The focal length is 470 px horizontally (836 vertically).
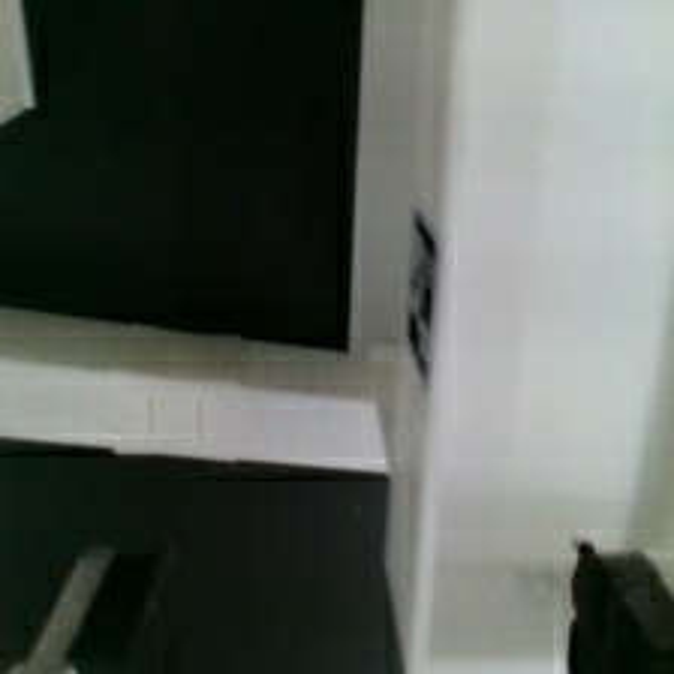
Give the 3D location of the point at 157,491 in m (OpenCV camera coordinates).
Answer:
(-0.092, 0.045, 0.240)

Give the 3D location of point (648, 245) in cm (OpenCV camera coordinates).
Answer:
(15.4, -2.4, 23.9)

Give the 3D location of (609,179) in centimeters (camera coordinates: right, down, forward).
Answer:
(12.8, -4.1, 22.9)

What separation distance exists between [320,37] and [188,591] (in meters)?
0.173

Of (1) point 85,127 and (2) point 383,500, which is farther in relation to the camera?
(2) point 383,500

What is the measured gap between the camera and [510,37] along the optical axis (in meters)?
0.211

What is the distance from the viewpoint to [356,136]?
215 millimetres

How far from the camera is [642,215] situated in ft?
0.771

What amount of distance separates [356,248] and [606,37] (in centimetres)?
12.4

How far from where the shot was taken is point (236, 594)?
0.258m

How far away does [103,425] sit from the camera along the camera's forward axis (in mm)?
200

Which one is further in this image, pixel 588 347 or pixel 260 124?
pixel 588 347

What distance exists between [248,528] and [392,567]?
0.081m

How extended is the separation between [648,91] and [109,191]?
0.246m

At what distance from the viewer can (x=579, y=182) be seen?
0.748ft

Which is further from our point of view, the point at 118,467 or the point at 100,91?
the point at 118,467

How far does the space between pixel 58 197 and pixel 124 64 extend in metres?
0.044

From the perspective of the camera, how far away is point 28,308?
215mm

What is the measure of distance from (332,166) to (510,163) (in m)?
0.083

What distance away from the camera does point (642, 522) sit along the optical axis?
0.905 feet

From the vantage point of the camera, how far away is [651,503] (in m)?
0.274
